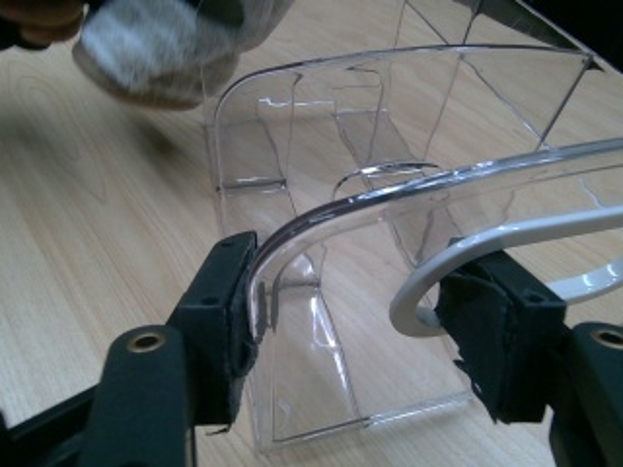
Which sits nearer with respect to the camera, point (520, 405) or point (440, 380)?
point (520, 405)

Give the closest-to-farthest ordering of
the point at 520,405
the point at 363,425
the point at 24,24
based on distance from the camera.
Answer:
the point at 520,405
the point at 363,425
the point at 24,24

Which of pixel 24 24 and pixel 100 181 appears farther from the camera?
pixel 100 181

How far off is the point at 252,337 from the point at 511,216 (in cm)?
5.8

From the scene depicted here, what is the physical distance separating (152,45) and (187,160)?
10.4 centimetres

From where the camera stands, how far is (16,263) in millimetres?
227

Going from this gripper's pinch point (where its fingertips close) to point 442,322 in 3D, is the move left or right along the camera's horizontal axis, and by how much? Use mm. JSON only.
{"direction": "right", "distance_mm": 21}

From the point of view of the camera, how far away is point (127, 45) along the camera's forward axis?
193 millimetres

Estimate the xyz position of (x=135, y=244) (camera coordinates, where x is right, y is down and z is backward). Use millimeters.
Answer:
(-100, 6, -241)

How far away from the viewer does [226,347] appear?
7.3cm

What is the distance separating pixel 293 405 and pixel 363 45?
361 mm

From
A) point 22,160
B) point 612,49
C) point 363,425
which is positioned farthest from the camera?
point 612,49

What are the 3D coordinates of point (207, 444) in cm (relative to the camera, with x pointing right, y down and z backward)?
(-4.3, 8.7, -17.5)

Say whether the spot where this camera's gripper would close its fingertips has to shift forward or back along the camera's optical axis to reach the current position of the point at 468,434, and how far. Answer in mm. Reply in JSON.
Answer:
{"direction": "forward", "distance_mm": 73}

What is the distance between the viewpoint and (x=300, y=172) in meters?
0.294

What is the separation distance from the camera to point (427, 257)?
0.088 meters

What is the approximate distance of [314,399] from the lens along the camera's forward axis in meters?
0.190

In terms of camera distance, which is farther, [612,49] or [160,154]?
[612,49]

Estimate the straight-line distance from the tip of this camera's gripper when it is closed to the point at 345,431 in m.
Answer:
0.106

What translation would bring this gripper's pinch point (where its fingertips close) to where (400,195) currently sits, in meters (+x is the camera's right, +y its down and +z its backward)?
(0.006, -0.013, 0.037)

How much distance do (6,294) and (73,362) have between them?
0.057m

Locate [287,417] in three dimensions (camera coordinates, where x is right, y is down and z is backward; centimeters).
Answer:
(-1.1, 8.0, -18.4)

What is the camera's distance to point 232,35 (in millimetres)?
209

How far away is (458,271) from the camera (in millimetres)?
88

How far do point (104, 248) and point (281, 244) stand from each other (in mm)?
194

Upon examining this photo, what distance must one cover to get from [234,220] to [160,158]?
0.254 feet

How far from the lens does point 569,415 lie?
0.067m
